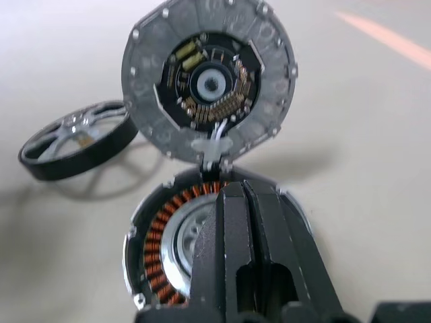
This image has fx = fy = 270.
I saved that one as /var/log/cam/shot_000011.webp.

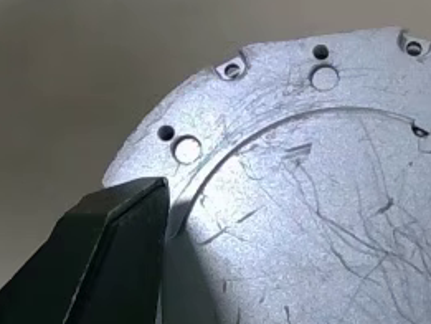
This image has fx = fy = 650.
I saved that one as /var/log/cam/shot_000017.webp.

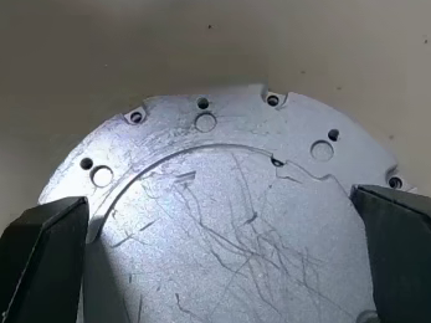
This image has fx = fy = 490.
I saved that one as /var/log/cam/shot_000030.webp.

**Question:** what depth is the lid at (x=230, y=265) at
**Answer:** approximately 9.8 cm

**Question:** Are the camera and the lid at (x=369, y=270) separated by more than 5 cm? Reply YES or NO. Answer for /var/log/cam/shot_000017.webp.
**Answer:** YES

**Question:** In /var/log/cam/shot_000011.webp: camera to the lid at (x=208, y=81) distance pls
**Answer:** approximately 14.3 cm

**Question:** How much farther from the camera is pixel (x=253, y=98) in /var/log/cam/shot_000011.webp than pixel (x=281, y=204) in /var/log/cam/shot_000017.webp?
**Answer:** 5.0 cm

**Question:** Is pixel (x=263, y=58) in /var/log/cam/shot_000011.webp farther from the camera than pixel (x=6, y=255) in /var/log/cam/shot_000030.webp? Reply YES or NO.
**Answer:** YES

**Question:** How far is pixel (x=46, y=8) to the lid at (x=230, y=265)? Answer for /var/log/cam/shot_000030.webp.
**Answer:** approximately 8.6 cm

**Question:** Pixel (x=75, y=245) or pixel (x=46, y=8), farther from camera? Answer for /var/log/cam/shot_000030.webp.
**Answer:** pixel (x=46, y=8)

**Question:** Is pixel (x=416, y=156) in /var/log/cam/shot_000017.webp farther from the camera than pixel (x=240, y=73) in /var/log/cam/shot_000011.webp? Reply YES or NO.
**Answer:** NO

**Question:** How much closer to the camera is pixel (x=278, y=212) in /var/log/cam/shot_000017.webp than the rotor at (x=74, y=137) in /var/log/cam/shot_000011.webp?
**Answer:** 10.1 cm

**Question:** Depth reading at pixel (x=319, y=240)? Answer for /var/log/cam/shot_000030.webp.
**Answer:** approximately 10.1 cm

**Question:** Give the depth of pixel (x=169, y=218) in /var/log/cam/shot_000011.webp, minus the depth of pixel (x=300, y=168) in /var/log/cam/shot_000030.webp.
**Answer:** 4.2 cm

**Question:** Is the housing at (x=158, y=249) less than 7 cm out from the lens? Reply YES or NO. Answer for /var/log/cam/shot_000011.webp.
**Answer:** NO

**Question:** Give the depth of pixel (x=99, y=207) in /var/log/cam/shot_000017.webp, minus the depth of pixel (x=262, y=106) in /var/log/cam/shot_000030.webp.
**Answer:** -2.2 cm

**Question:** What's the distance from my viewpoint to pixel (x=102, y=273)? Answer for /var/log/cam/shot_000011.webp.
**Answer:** approximately 15.7 cm

